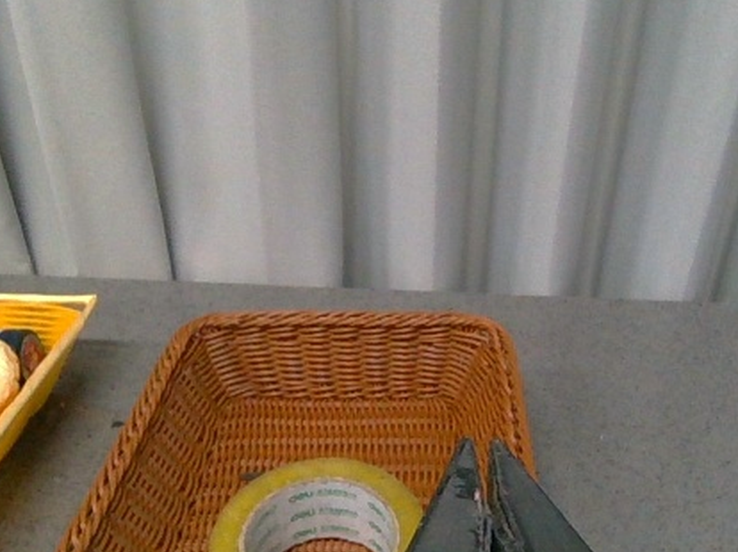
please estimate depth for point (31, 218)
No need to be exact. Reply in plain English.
The camera is 28 inches from point (31, 218).
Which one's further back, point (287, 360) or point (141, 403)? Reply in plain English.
point (287, 360)
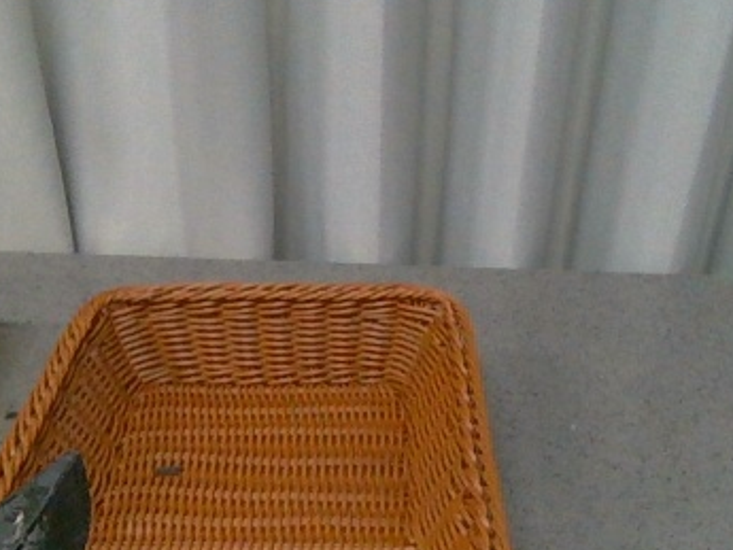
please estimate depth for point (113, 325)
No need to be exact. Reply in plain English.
The camera is 21 inches from point (113, 325).
